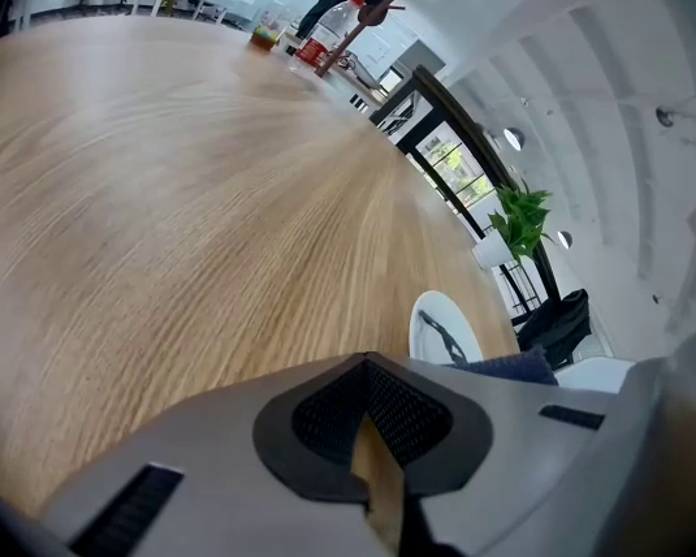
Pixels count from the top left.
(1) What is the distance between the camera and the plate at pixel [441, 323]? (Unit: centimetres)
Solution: 18.7 cm
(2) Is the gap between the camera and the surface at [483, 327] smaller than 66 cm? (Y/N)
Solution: Y
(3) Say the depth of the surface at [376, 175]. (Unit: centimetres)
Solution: 27.2 cm
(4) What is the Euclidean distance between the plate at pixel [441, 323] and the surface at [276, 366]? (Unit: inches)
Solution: 6.5 in
